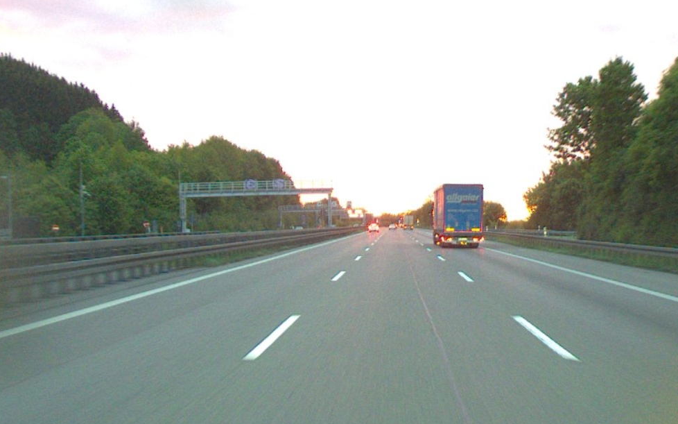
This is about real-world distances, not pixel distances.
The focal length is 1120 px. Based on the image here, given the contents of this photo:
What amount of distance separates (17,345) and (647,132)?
158ft

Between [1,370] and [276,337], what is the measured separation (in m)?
4.32

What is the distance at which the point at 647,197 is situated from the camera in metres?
59.2

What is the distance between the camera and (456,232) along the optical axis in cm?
7128

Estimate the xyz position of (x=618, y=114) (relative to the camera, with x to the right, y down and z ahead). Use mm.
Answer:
(17651, -5853, 69745)

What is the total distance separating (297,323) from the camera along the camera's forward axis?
18.1 metres

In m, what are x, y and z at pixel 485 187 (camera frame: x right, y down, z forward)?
(9.39, -1.55, 71.35)

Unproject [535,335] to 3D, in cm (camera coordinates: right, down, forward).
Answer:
(284, 170, 1605)

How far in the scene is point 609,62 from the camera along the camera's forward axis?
2814 inches

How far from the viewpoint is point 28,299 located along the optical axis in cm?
2292

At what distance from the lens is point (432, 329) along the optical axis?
17.2 m

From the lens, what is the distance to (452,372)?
12.0 m

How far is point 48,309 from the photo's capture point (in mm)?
22546

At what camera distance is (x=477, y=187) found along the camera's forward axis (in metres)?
71.3

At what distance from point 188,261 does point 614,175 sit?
34.2 m
